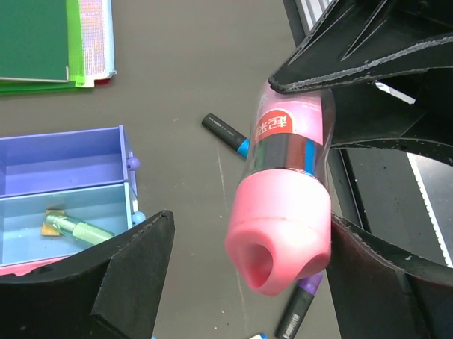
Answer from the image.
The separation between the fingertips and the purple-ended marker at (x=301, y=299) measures 12 inches.
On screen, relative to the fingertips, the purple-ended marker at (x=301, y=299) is lower.
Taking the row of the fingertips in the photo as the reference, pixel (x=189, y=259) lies below it.
